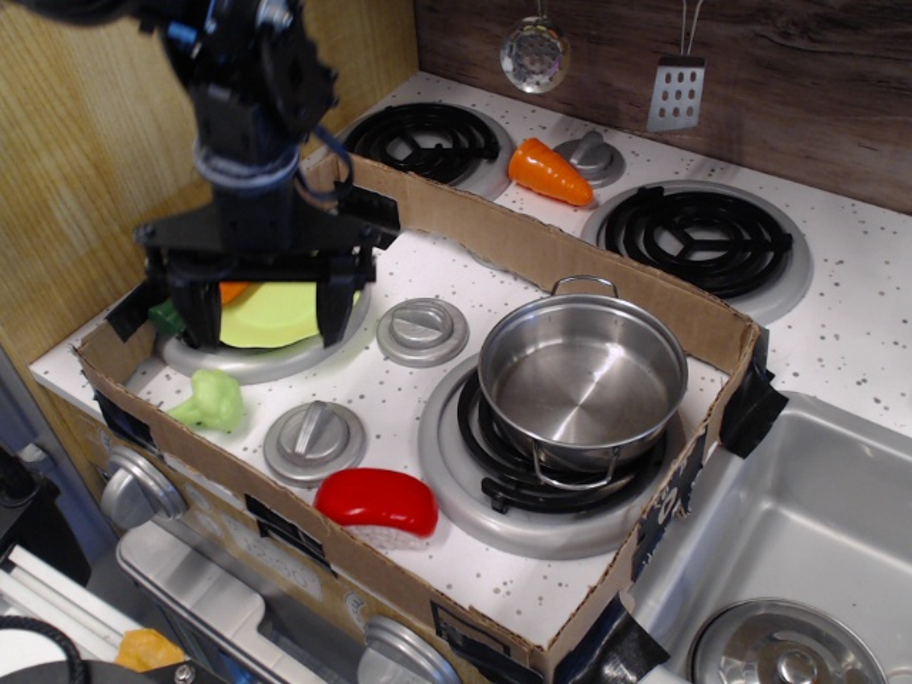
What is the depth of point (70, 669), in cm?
27.0
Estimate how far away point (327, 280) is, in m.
0.38
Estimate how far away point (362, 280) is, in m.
0.39
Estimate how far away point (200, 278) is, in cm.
37.7
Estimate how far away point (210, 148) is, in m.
0.33
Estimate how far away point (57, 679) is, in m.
0.27
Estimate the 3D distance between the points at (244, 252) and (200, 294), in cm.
3.2
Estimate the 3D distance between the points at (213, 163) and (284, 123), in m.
0.04
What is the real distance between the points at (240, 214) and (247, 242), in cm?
1.7
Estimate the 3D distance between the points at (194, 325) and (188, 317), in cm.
0.7
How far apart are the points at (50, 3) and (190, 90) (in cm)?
10.7
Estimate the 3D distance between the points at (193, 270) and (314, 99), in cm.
10.3
